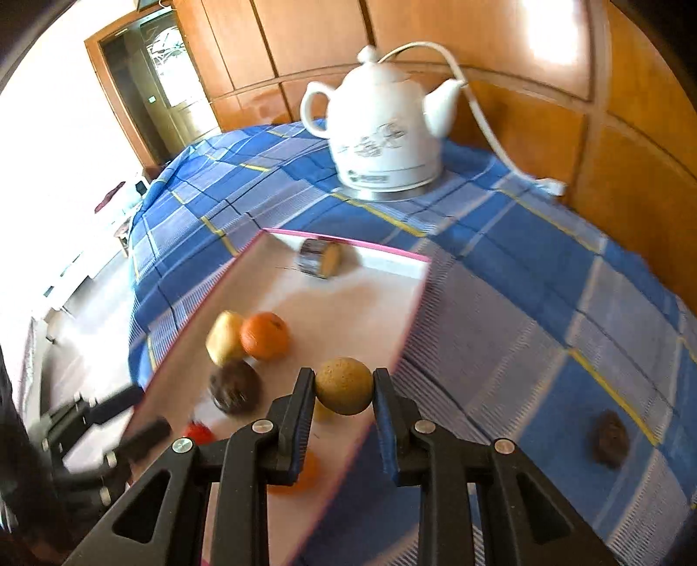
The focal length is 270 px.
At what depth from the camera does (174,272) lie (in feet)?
0.964

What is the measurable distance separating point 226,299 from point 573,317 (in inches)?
13.66

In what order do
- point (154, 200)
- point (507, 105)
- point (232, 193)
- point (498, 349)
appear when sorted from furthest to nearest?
1. point (154, 200)
2. point (232, 193)
3. point (507, 105)
4. point (498, 349)

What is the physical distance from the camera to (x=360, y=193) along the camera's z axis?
0.337m

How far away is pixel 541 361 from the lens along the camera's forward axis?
172 mm

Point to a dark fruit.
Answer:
(611, 442)

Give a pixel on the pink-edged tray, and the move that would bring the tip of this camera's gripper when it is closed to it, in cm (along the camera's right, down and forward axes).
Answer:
[363,312], offset (1.6, -2.9, 9.7)

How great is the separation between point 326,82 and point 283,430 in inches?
27.03

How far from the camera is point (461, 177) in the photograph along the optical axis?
13.00 inches

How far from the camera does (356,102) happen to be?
240mm

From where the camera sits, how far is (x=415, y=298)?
0.629ft

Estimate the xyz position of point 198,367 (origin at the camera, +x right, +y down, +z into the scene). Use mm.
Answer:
(-139, 61, 227)

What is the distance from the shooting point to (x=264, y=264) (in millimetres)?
287

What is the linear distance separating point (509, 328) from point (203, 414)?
0.898 feet

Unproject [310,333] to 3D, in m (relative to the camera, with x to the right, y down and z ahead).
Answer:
(-0.027, 0.025, 0.225)

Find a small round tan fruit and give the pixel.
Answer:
(344, 385)

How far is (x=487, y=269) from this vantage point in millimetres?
227

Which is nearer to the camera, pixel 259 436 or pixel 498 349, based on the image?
pixel 259 436

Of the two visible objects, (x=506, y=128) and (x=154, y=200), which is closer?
(x=506, y=128)

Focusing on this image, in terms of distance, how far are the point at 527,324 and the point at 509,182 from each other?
0.241 metres
